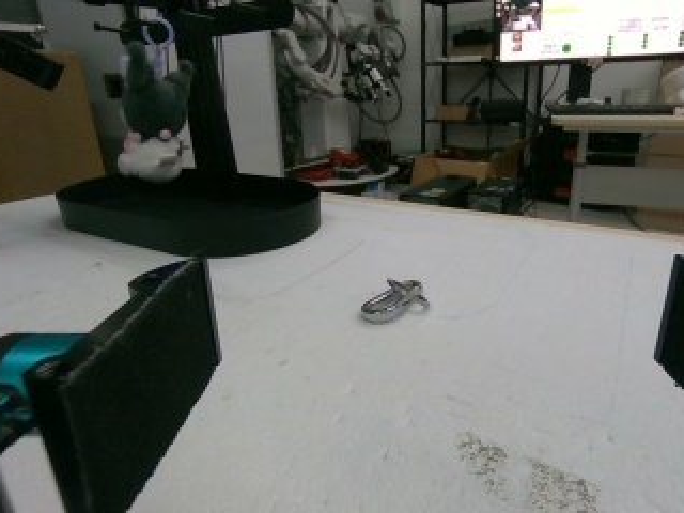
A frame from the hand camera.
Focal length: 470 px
Query: Guess how far the small metal clasp @ (394, 300) is from the lens. Report lengths in mm.
Result: roughly 280 millimetres
Query: Does the black stand @ (212, 97) lie farther from the camera than point (246, 95)? Answer yes or no.
Result: no
Query: depth of point (291, 90)
Report lengths in mm.
Result: roughly 3050 millimetres
